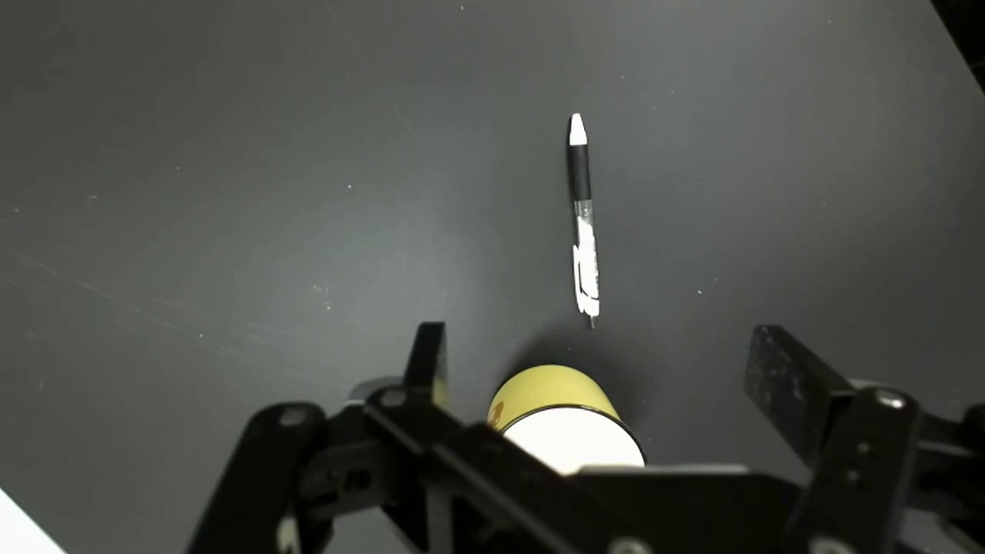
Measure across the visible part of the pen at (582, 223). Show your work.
Actual size ~ 13.3 cm
Endpoints: (575, 113), (588, 316)
Size in the image = sqrt((588 - 575)**2 + (316 - 113)**2) = 203 px
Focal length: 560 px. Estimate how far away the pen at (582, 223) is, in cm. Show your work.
Distance = focal length * actual size / size in the image = 560 * 13.3 / 203 = 36.7 cm
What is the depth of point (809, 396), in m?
0.131
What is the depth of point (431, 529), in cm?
9.9
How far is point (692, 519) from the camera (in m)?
0.086
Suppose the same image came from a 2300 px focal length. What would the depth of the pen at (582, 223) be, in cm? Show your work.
Distance = focal length * actual size / size in the image = 2300 * 13.3 / 203 = 150.7 cm
